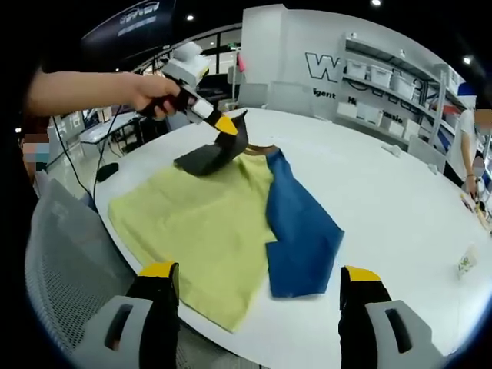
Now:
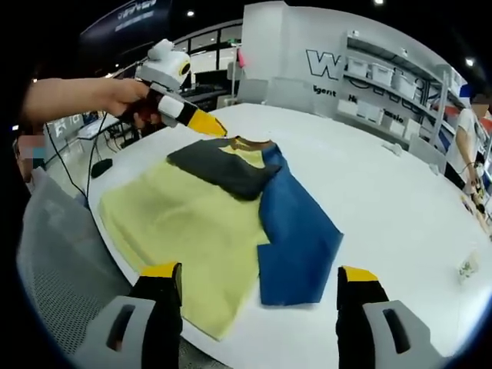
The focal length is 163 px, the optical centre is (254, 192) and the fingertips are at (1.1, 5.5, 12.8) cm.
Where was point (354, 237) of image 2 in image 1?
[355, 236]
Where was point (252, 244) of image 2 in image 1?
[260, 241]
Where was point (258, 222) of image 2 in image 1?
[265, 222]
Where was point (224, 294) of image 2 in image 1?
[235, 288]
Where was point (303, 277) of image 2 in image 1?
[308, 271]
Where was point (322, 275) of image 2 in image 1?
[326, 269]
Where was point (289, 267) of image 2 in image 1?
[296, 262]
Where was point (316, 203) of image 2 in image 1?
[318, 204]
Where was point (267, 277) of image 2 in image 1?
[275, 271]
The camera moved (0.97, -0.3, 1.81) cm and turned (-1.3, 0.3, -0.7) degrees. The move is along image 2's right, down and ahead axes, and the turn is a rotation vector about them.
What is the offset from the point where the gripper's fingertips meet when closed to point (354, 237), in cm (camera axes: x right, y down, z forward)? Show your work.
Same point in image 1: (355, 236)
Lens distortion: too large to triangulate
Depth by eye ≈ 23.3 cm
Right of the camera ≈ 17.0 cm
Down from the camera ≈ 7.7 cm
From the fingertips = (right, down, depth) − fingertips = (17.0, 7.7, 23.3) − (1.1, 5.5, 12.8) = (15.9, 2.2, 10.5) cm
Between the fingers? no
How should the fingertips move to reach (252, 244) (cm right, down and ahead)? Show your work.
Same point in image 1: (260, 241)
Lens distortion: small
Corrected for the turn = (260, 241) rotated by (1.3, -0.3, 0.7) degrees = (259, 237)
Shift in x = 259 − 252 = 7 px, too small to triangulate
Depth by eye ≈ 22.0 cm
Right of the camera ≈ -0.3 cm
Down from the camera ≈ 7.3 cm
From the fingertips = (right, down, depth) − fingertips = (-0.3, 7.3, 22.0) − (1.1, 5.5, 12.8) = (-1.4, 1.8, 9.2) cm
Between the fingers? no
